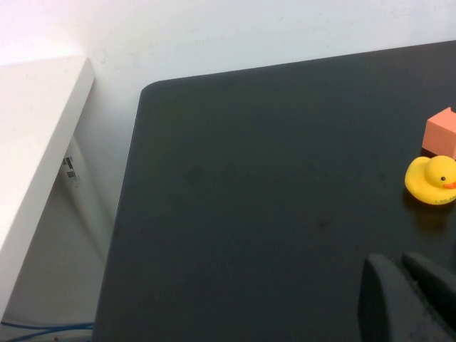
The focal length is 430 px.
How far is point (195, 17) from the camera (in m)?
0.646
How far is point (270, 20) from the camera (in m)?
0.656
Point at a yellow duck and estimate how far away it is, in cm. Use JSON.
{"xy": [429, 182], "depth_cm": 42.0}
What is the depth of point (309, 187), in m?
0.467
